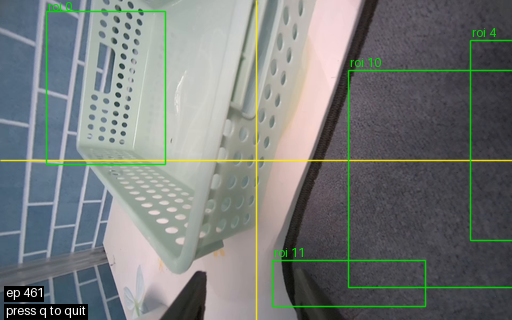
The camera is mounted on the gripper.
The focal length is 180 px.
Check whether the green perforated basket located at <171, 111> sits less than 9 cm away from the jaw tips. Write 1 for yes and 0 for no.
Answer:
0
